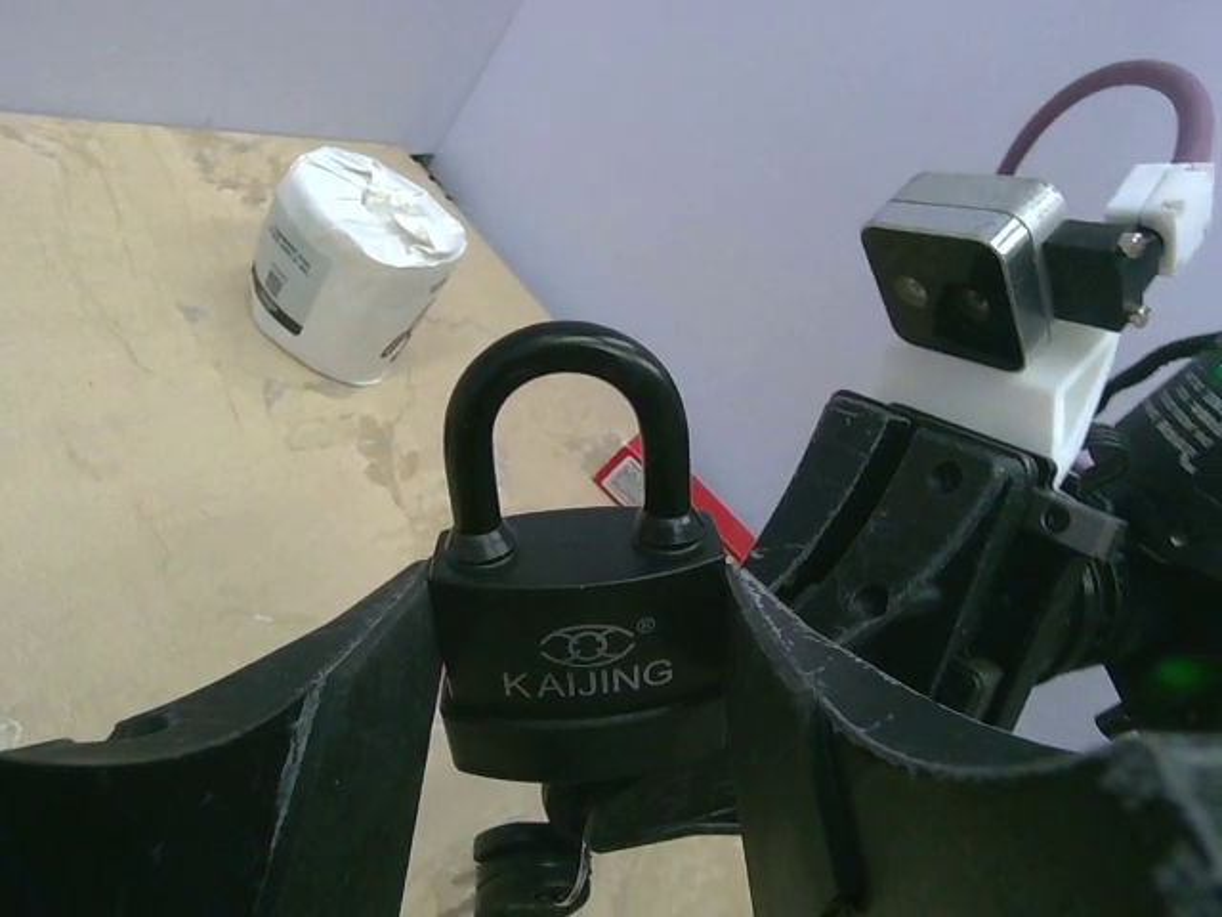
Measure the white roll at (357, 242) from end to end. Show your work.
Physical span ≈ 13.8 cm
Edges: (289, 352), (399, 175)
Span in the image = √((399 − 289)² + (352 − 175)²) = 208 px
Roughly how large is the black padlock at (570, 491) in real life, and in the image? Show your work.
Physical span ≈ 8.3 cm
Edges: (555, 321), (597, 780)
Span in the image = √((597 − 555)² + (780 − 321)²) = 461 px
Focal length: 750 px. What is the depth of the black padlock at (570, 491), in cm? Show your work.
Distance = focal length × physical span ÷ span in the image = 750 × 8.3 ÷ 461 = 13.5 cm
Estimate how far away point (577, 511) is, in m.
0.149
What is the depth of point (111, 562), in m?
0.349
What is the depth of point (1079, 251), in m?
0.159
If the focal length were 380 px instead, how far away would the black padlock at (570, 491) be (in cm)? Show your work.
Distance = focal length × physical span ÷ span in the image = 380 × 8.3 ÷ 461 = 6.8 cm
